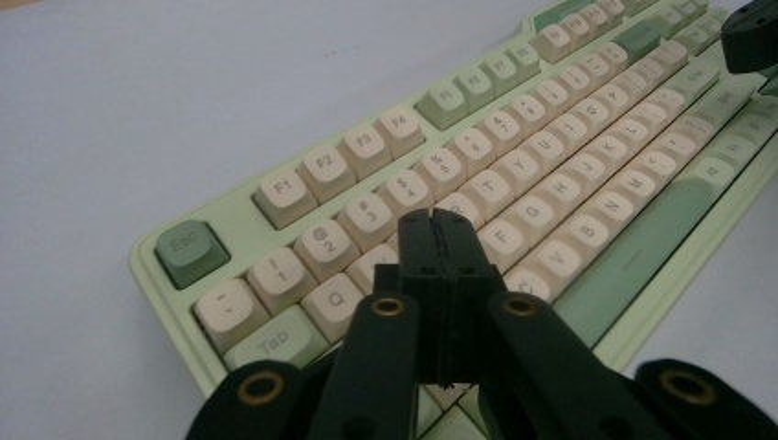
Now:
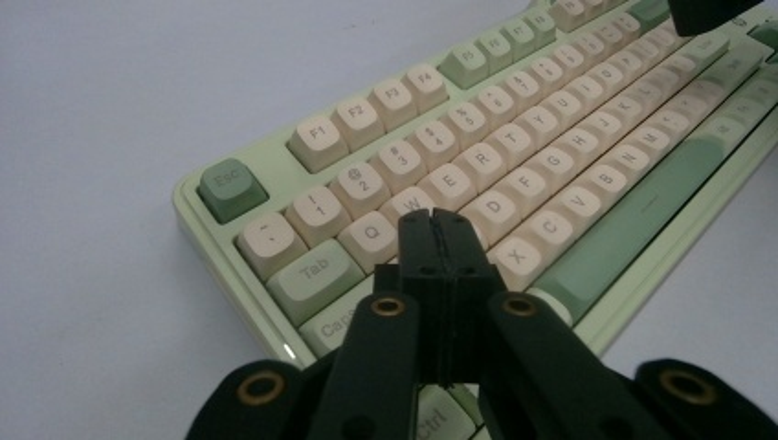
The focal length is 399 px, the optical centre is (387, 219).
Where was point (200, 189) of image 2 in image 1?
[158, 251]
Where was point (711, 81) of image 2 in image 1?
[699, 117]
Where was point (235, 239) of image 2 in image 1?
[192, 307]
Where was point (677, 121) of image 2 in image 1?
[664, 164]
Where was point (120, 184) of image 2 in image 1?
[84, 233]
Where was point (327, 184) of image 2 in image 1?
[291, 245]
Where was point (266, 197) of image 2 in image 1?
[228, 257]
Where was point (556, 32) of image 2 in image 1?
[541, 64]
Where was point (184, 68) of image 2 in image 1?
[157, 103]
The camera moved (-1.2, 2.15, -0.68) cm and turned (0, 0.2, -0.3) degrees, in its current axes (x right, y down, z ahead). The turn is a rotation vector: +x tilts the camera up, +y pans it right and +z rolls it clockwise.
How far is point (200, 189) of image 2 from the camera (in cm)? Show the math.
In image 1: (158, 251)
Lens distortion: small
Corrected for the turn = (158, 251) rotated by (0, -0.2, 0.3) degrees = (156, 250)
Shift in y = 250 - 189 = 61 px
Pixels from centre = 250 - 219 = 31 px
Depth = (focal length × move down - pixels from centre × move ahead) / shift = (399 × 2.15 - 31 × (-0.68)) / 61 = (857.85 - (-21.08)) / 61 = 878.93 / 61 = 14.4 cm
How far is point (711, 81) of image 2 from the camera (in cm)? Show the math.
In image 1: (699, 117)
Lens distortion: small
Corrected for the turn = (699, 117) rotated by (0, -0.2, 0.3) degrees = (697, 119)
Shift in y = 119 - 81 = 38 px
Pixels from centre = 119 - 219 = -100 px
Depth = (focal length × move down - pixels from centre × move ahead) / shift = (399 × 2.15 - (-100) × (-0.68)) / 38 = (857.85 - 68) / 38 = 789.85 / 38 = 20.8 cm
